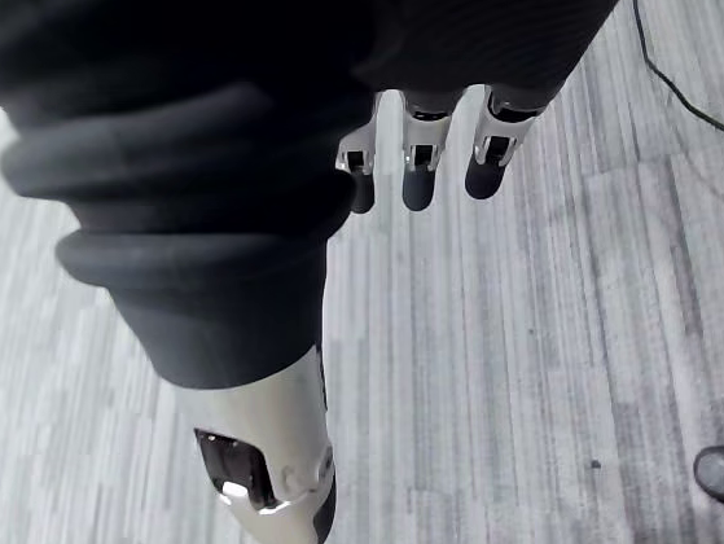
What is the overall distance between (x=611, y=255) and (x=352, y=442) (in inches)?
19.93

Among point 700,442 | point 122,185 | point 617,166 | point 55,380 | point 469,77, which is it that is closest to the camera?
point 122,185

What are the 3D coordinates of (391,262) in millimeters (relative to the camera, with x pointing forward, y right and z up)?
(731, 56, 18)

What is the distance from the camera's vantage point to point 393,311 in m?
0.70

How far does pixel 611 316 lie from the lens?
0.51m

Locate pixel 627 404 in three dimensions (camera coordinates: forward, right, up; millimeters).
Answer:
(477, 326, -164)

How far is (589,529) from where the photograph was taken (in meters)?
0.47

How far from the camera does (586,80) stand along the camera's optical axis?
0.61 m

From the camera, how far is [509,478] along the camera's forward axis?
53.2 centimetres

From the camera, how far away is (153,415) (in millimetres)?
1042

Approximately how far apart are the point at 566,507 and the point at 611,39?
669 mm

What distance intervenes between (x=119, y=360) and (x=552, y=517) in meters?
1.24

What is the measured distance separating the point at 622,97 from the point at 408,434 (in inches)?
23.68

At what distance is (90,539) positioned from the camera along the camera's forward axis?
1107mm

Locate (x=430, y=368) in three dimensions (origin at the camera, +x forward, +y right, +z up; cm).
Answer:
(63.9, 11.3, -15.9)

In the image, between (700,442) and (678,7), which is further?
(678,7)

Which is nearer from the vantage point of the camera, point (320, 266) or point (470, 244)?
point (320, 266)

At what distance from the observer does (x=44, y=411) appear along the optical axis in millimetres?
1483

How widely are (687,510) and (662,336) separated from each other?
19.5 cm

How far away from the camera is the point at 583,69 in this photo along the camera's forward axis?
2.022 feet

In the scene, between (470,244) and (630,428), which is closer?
(630,428)

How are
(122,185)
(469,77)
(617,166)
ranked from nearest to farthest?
(122,185) → (469,77) → (617,166)

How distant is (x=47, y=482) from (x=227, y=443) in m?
1.83
